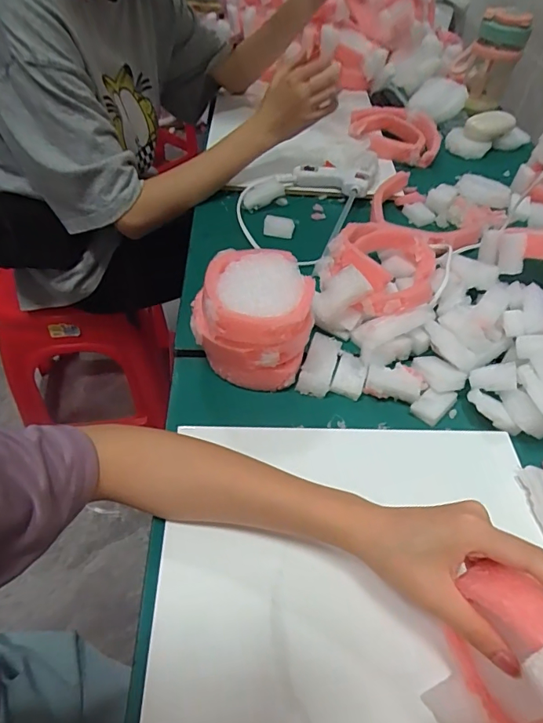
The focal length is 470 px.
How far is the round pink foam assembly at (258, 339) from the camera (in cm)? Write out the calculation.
Edges: (252, 249), (252, 390)
Actual size ≈ 13.3 cm
Apparent size = 390 - 249 = 141 px
Depth = focal length * actual size / apparent size = 470 * 13.3 / 141 = 44.3 cm
